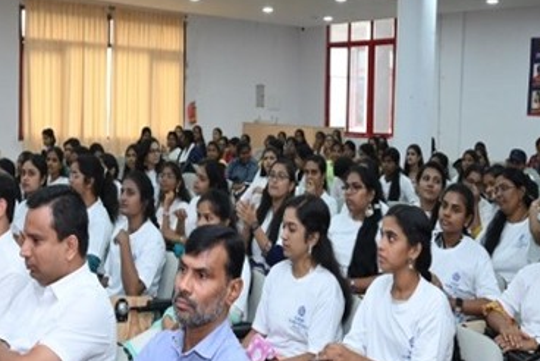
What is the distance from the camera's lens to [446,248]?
13.1ft

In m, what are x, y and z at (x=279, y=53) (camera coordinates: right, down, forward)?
(0.18, -2.65, 17.89)

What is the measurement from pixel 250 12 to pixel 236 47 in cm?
153

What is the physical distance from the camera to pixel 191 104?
53.0 ft

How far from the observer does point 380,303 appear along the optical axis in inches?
112

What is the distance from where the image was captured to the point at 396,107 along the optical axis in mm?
10015

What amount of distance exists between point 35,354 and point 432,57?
8.39 m

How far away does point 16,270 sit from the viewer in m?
2.61

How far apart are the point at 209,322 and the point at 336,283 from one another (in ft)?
3.73

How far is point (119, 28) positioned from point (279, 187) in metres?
10.8

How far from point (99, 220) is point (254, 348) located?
175 cm

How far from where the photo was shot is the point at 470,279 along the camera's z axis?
153 inches

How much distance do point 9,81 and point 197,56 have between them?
401 centimetres

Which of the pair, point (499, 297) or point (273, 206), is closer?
point (499, 297)

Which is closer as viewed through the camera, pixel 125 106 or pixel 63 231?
pixel 63 231

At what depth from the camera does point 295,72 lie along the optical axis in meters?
18.3

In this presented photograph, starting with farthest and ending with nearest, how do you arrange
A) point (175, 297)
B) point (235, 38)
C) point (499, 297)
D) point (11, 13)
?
point (235, 38), point (11, 13), point (499, 297), point (175, 297)

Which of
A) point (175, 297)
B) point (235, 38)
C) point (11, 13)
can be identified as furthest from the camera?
point (235, 38)

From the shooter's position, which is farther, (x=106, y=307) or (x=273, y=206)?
(x=273, y=206)

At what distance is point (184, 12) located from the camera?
51.9 feet

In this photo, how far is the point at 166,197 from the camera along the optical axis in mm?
5775

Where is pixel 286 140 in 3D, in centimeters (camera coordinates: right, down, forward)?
(20, -50, 1065)

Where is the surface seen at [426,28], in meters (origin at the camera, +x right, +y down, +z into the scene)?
(1.77, -1.72, 9.86)
